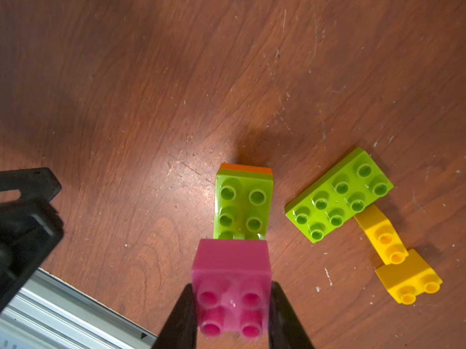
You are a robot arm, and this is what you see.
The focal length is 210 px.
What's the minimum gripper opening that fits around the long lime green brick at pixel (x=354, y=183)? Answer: Approx. 3.4 cm.
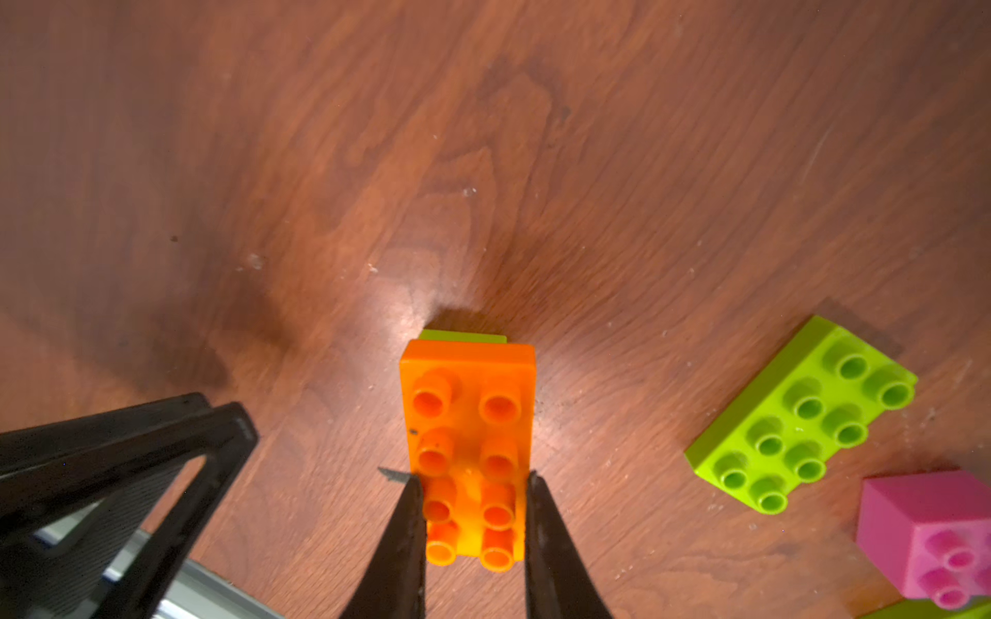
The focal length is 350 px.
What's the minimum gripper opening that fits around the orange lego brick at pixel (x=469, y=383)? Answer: Approx. 3.1 cm.
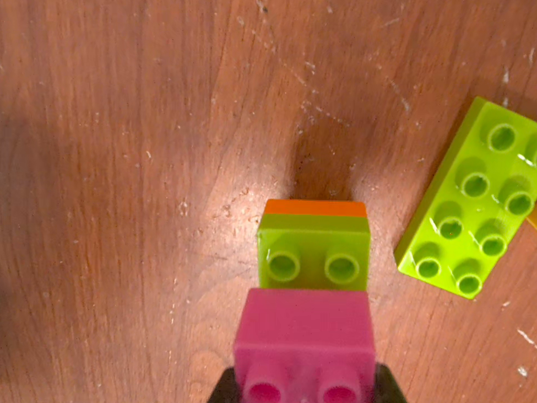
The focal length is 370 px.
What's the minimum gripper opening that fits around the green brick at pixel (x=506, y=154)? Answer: Approx. 3.3 cm.
